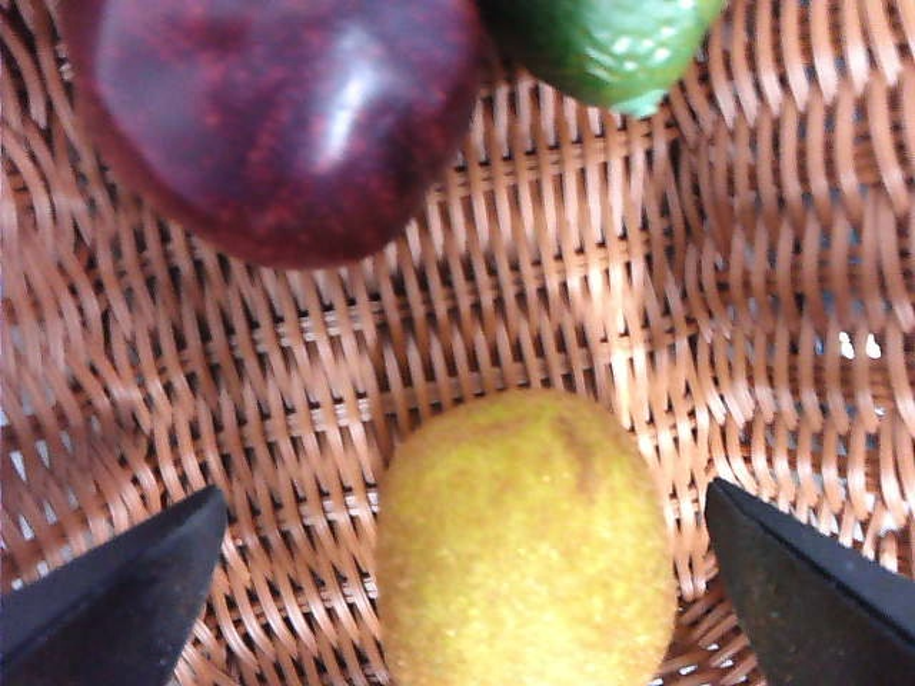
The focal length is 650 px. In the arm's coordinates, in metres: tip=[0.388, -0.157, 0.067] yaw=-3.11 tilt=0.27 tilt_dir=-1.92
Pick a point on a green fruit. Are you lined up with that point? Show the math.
Green fruit: at (608, 43)
Where the gripper would land: (473, 499)
Gap right in the picture ≈ 0.022 m
Gap up in the picture ≈ 0.079 m
Picture right, in the arm's axes = (cos(yaw), sin(yaw)) = (cos(-3.11), sin(-3.11)) = (-1.000, -0.032)
Picture up, in the arm's axes = (-sin(yaw), cos(yaw)) = (0.032, -1.000)
Move = gap right × picture right + gap up × picture up = 0.022 × (-1.000, -0.032) + 0.079 × (0.032, -1.000) = (-0.019, -0.080) m
Target = tip + move = (0.388, -0.157) + (-0.019, -0.080) = (0.369, -0.237) m
Distance to move = √((-0.019)² + (-0.080)²) = 0.082 m
Lined up (within 0.02 m)? 0.082 ≥ 0.02, so no
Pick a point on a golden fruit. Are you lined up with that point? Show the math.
Golden fruit: at (522, 550)
Where the gripper would land: (473, 499)
Gap right in the picture ≈ 0.007 m
Gap up in the picture ≈ -0.003 m
Picture right, in the arm's axes = (cos(yaw), sin(yaw)) = (cos(-3.11), sin(-3.11)) = (-1.000, -0.032)
Picture up, in the arm's axes = (-sin(yaw), cos(yaw)) = (0.032, -1.000)
Move = gap right × picture right + gap up × picture up = 0.007 × (-1.000, -0.032) + (-0.003) × (0.032, -1.000) = (-0.007, 0.003) m
Target = tip + move = (0.388, -0.157) + (-0.007, 0.003) = (0.381, -0.154) m
Distance to move = √((-0.007)² + 0.003²) = 0.008 m
Lined up (within 0.02 m)? 0.008 < 0.02, so yes
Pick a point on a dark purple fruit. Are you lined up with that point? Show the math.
Dark purple fruit: at (272, 115)
Where the gripper would land: (473, 499)
Gap right in the picture ≈ -0.028 m
Gap up in the picture ≈ 0.063 m
Picture right, in the arm's axes = (cos(yaw), sin(yaw)) = (cos(-3.11), sin(-3.11)) = (-1.000, -0.032)
Picture up, in the arm's axes = (-sin(yaw), cos(yaw)) = (0.032, -1.000)
Move = gap right × picture right + gap up × picture up = -0.028 × (-1.000, -0.032) + 0.063 × (0.032, -1.000) = (0.030, -0.062) m
Target = tip + move = (0.388, -0.157) + (0.030, -0.062) = (0.418, -0.219) m
Distance to move = √(0.030² + (-0.062)²) = 0.069 m
Lined up (within 0.02 m)? 0.069 ≥ 0.02, so no
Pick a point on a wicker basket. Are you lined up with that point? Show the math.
Wicker basket: at (572, 286)
Where the gripper would land: (473, 499)
Gap right in the picture ≈ 0.027 m
Gap up in the picture ≈ 0.040 m
Picture right, in the arm's axes = (cos(yaw), sin(yaw)) = (cos(-3.11), sin(-3.11)) = (-1.000, -0.032)
Picture up, in the arm's axes = (-sin(yaw), cos(yaw)) = (0.032, -1.000)
Move = gap right × picture right + gap up × picture up = 0.027 × (-1.000, -0.032) + 0.040 × (0.032, -1.000) = (-0.026, -0.041) m
Target = tip + move = (0.388, -0.157) + (-0.026, -0.041) = (0.362, -0.198) m
Distance to move = √((-0.026)² + (-0.041)²) = 0.049 m
Lined up (within 0.02 m)? 0.049 ≥ 0.02, so no
